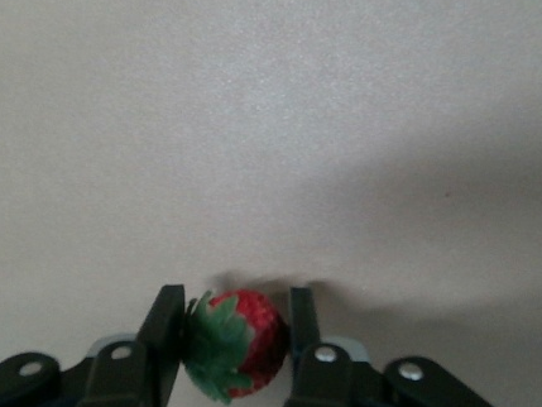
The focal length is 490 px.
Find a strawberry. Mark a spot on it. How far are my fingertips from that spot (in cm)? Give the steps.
Where the fingertips would meet: pixel (238, 315), depth ≈ 16.4 cm
Strawberry: pixel (234, 343), depth ≈ 13.6 cm
Ahead = object depth - fingertip depth = 13.6 - 16.4 = -2.8 cm
Right of the fingertips ≈ 0.1 cm
Down from the fingertips ≈ -0.2 cm
Total distance = √(ahead² + right² + down²) = √((-2.8)² + 0.1² + (-0.2)²) = 2.8 cm
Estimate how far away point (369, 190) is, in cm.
15.9
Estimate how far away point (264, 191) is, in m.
0.17
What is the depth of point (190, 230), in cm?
17.8
